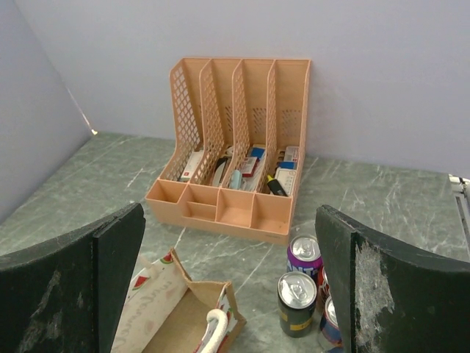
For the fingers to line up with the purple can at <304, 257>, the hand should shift 0.109 metres right.
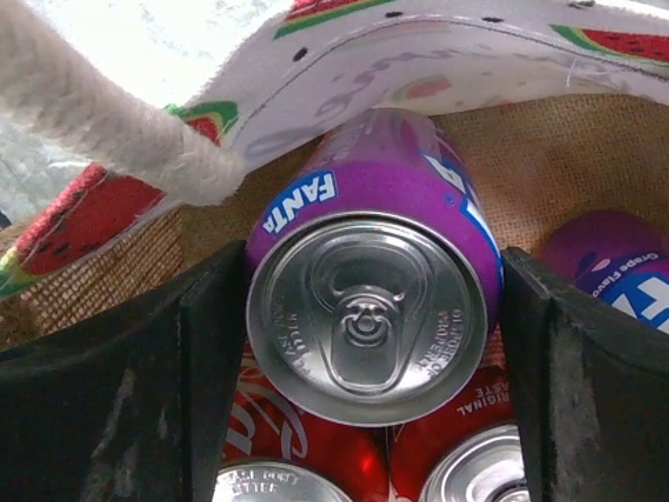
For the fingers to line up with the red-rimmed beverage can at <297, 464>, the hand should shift 0.022 metres left.
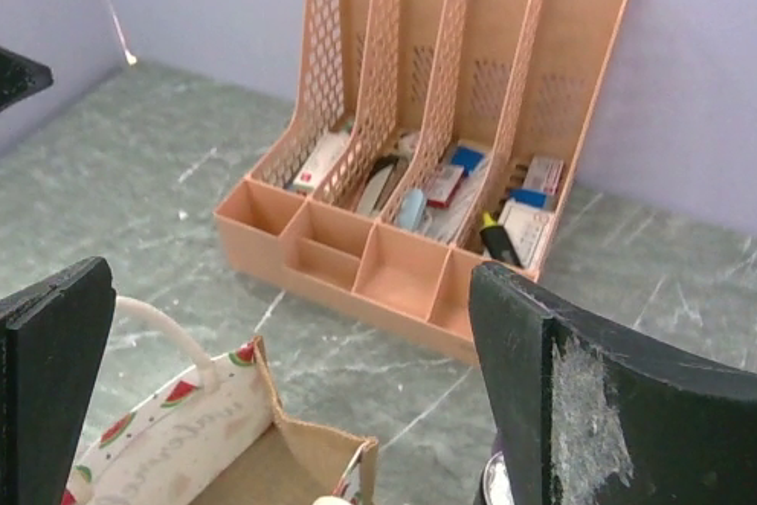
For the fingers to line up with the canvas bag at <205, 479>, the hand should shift 0.090 metres left.
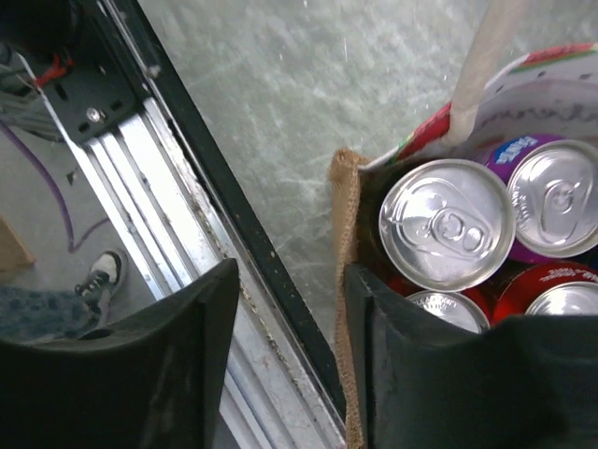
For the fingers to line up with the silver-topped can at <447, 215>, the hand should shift 0.058 metres right.
